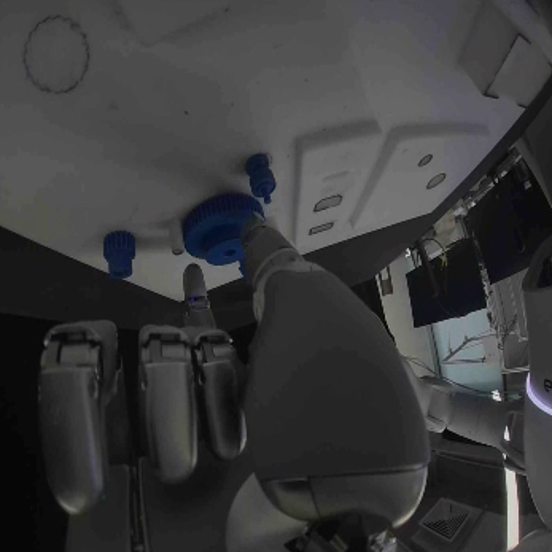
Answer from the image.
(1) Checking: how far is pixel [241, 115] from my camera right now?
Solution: 8.5 centimeters
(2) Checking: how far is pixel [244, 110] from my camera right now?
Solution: 8.3 centimeters
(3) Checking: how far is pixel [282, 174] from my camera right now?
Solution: 12.9 centimeters
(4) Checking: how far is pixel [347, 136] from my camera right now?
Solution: 10.7 centimeters
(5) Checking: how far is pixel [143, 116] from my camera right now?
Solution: 6.5 centimeters
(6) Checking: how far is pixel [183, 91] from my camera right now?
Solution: 6.5 centimeters
